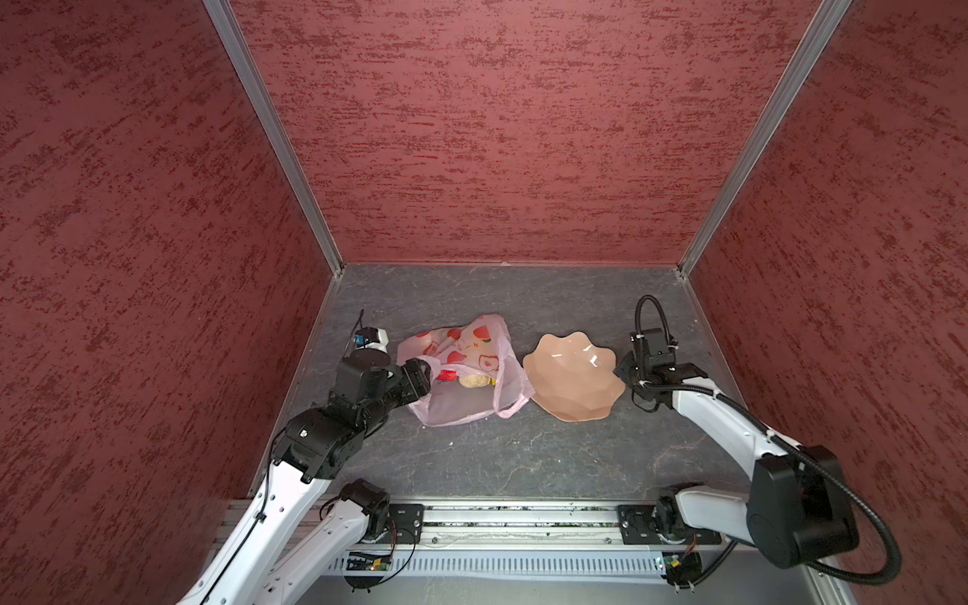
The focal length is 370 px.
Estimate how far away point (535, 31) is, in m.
0.747
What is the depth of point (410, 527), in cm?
74.3
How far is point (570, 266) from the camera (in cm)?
125.4
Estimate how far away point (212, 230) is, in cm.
72.2
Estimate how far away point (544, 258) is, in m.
1.259
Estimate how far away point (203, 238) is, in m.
0.701
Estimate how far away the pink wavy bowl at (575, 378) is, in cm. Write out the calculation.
Real size: about 22.7 cm
Opposite edges: (562, 335), (588, 420)
Apparent size = sqrt((588 - 562)^2 + (420 - 335)^2) = 89 px
Depth = focal length * real size / apparent size = 370 * 22.7 / 89 = 94.4 cm
